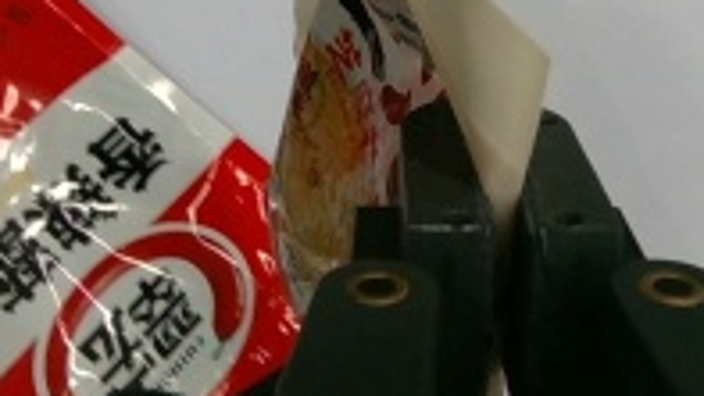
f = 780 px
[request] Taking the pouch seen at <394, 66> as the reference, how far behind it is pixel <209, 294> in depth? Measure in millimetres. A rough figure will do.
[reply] 196 millimeters
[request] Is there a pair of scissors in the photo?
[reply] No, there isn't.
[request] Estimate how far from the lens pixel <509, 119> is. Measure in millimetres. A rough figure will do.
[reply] 86 millimeters
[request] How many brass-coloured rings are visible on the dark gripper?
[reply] There are two brass-coloured rings.
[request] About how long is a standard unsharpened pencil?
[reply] About 19 centimetres.
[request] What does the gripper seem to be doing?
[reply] It seems to be gripping a thin cream-coloured item near some food packets.
